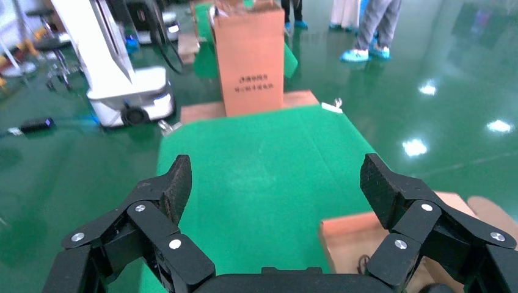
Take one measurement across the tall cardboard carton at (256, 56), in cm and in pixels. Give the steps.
True size: about 39.5 cm
Edges: (218, 61), (284, 54)
Size in the image = sqrt((284 - 218)^2 + (61 - 54)^2) = 66 px
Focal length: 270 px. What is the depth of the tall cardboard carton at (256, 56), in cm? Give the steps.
Distance = focal length * true size / size in the image = 270 * 39.5 / 66 = 161.6 cm
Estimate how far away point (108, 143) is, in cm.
190.3
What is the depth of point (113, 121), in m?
2.03
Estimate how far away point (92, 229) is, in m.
0.09
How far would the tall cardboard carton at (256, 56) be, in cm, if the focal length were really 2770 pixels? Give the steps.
Distance = focal length * true size / size in the image = 2770 * 39.5 / 66 = 1657.8 cm
